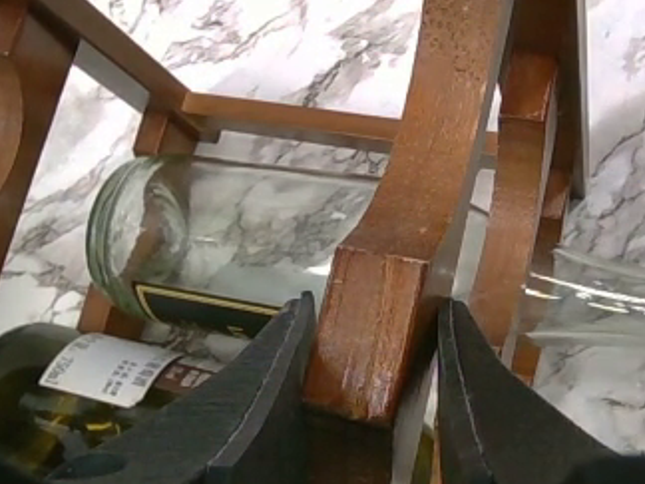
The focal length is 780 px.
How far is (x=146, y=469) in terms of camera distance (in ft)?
0.243

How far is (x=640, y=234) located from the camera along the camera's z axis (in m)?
0.359

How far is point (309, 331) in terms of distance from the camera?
0.424 ft

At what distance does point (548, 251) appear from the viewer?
1.135 ft

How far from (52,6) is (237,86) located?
150mm

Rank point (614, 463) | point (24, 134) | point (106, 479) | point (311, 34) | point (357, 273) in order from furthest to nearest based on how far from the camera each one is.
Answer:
point (311, 34) > point (24, 134) > point (357, 273) > point (106, 479) > point (614, 463)

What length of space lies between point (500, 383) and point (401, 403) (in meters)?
0.026

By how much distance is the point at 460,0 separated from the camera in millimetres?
144

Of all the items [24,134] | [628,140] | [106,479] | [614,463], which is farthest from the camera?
[628,140]

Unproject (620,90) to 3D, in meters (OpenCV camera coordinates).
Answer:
(0.151, -0.077, 0.379)

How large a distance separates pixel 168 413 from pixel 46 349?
10.94 inches

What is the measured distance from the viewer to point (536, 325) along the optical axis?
358 mm

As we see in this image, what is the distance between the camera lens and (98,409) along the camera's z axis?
0.330 m

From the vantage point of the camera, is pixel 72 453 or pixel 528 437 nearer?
pixel 528 437

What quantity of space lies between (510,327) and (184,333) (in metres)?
0.208

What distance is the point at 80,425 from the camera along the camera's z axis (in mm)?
333

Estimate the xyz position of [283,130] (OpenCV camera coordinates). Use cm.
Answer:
(-1.9, -5.6, 39.6)

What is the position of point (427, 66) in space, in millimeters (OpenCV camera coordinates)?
(20, -33, 146)

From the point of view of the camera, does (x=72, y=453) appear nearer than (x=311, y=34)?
Yes

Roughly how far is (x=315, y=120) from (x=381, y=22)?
0.289 feet

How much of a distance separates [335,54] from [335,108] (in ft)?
0.108

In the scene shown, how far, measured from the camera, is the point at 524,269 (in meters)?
0.246
